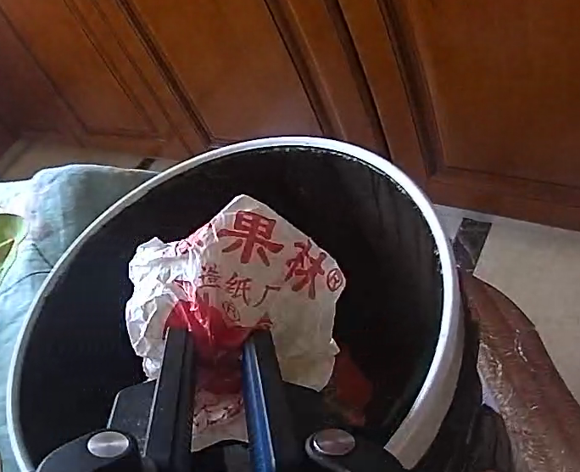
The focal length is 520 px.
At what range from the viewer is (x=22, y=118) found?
1320mm

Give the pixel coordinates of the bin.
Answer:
(444, 331)

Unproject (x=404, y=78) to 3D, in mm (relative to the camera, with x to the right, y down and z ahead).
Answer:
(144, -188, 610)

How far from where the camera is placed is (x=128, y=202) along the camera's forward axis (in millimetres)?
267

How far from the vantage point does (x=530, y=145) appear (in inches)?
23.13

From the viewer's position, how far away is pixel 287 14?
2.019 feet

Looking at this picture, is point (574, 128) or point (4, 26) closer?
point (574, 128)

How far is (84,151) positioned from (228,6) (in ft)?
2.562

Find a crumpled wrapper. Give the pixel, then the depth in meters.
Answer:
(245, 295), 0.129 meters

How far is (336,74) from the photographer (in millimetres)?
659

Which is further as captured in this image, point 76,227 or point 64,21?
point 64,21

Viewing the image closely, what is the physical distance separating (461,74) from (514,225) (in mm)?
258

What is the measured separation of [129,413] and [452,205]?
72.2 cm

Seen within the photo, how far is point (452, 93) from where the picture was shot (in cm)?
59.3

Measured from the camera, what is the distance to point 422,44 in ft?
1.827

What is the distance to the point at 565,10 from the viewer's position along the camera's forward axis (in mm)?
430

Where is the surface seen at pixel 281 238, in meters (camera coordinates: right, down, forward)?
(-0.002, 0.001, 0.136)

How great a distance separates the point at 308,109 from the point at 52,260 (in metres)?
0.513

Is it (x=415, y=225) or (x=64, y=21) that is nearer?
(x=415, y=225)
